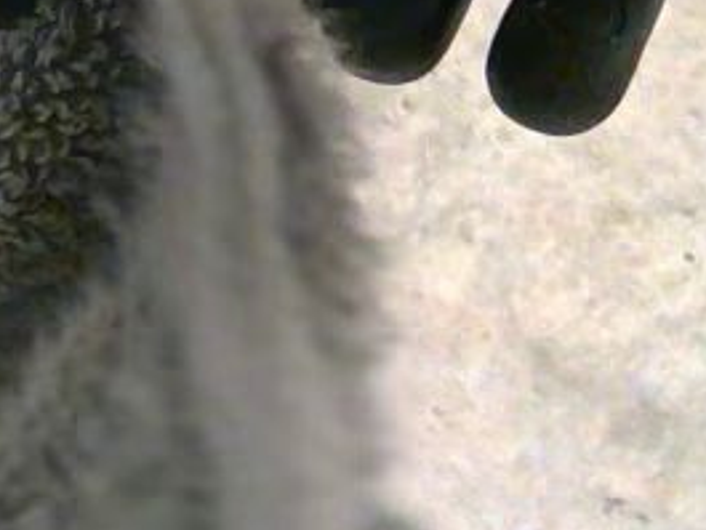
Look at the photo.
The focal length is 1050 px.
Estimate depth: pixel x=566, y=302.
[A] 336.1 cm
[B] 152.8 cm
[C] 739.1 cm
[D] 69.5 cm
[D]
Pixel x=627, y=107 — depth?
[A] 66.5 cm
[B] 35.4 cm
[A]
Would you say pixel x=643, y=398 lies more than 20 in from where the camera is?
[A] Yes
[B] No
[A]
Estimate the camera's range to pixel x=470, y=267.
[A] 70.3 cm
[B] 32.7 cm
[A]
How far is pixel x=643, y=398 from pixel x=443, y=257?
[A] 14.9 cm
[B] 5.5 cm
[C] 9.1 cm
[A]
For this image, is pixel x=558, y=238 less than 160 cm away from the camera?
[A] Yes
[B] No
[A]
